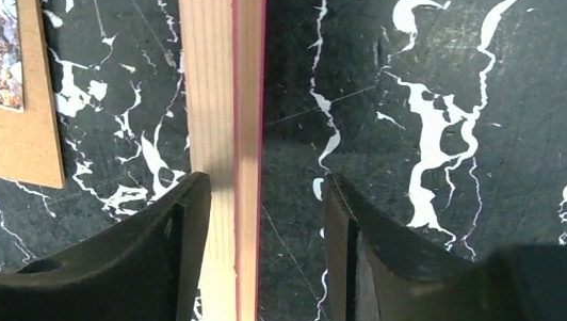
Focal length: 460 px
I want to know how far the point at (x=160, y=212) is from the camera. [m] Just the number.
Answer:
0.105
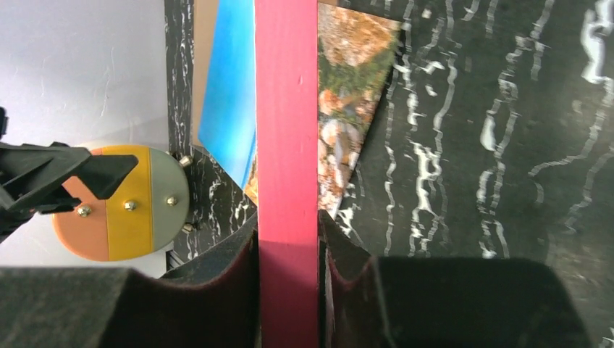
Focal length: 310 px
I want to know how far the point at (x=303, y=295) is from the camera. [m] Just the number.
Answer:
0.100
